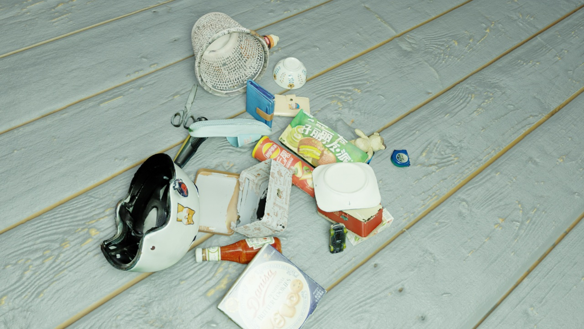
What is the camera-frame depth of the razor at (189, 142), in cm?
116.6
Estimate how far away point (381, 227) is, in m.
1.085
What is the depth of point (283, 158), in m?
1.119
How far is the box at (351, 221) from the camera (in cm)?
107.3
